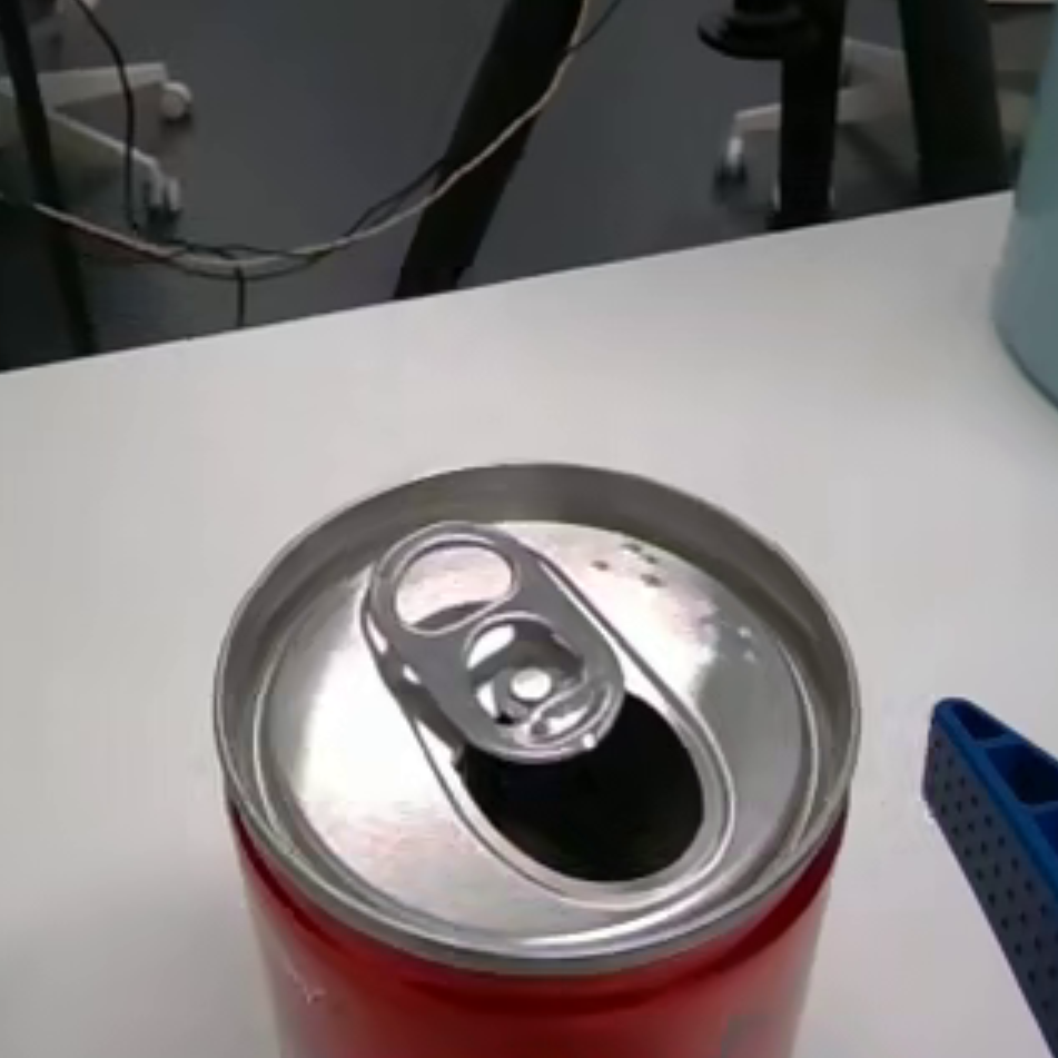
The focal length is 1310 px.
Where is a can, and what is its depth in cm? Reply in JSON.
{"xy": [539, 859], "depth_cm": 9.4}
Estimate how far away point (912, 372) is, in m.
0.312
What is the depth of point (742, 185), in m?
2.175
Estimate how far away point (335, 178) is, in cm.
216.8
